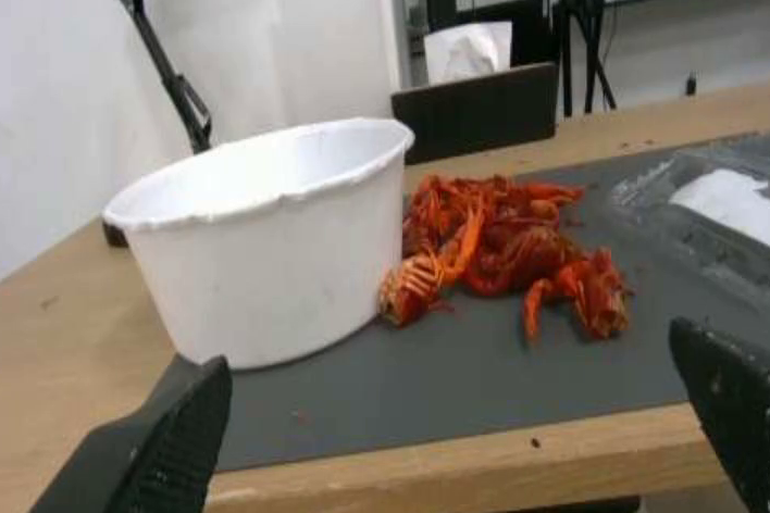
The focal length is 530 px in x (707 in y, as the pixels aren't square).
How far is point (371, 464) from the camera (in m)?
0.268
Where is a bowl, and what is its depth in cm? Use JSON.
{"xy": [261, 238], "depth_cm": 31.6}
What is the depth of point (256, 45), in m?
0.815
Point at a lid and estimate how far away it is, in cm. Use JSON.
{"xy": [761, 224], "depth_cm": 34.5}
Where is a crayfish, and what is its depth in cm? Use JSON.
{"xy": [507, 245], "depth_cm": 38.4}
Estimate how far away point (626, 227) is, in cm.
43.5
